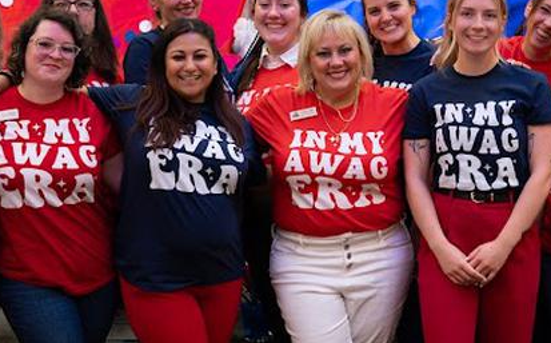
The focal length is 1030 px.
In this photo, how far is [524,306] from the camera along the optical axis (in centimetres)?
295

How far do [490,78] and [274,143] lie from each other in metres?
0.65

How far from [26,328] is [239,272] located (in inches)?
23.8

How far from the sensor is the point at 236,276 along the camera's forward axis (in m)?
2.92

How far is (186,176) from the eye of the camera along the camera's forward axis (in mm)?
2823

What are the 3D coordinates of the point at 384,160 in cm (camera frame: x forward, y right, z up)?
(293, 31, 3)

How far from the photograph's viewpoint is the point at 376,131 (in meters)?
2.98

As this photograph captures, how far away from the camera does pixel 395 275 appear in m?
2.99

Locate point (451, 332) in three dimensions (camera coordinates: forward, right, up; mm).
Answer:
(2925, 504, -461)

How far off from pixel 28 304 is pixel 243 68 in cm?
118

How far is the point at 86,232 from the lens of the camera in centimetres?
289

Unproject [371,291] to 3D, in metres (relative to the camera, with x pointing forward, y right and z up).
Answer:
(2.96, 0.28, -0.35)

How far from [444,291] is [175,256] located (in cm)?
77

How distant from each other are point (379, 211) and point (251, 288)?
0.75m

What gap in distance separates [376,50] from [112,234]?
3.74 ft

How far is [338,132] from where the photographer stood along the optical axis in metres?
2.97

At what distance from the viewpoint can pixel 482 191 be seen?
2929mm

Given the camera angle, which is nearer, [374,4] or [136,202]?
[136,202]

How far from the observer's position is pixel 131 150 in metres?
2.85

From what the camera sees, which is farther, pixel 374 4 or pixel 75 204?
pixel 374 4
